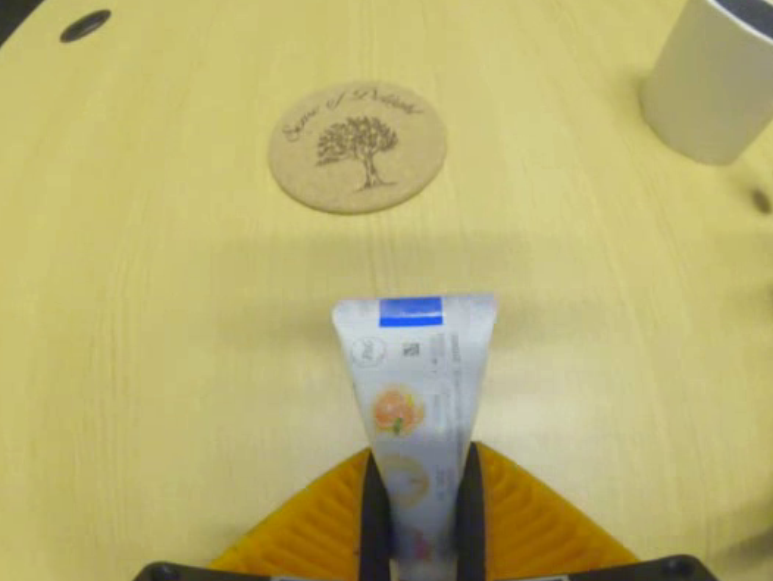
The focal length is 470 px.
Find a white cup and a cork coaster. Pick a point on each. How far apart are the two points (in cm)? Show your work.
White cup: at (739, 55), depth ≈ 18.4 cm
Cork coaster: at (360, 143), depth ≈ 25.8 cm
Difference across the image ≈ 20.6 cm
Depth difference = 25.8 − 18.4 = 7.4 cm
Total distance = √(difference across the image² + depth difference²) = √(20.6² + 7.4²) = 21.9 cm
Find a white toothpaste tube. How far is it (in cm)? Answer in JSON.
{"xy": [413, 339], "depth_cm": 11.1}
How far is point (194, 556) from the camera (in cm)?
14.5
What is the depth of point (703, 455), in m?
0.17
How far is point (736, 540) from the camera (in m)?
0.15
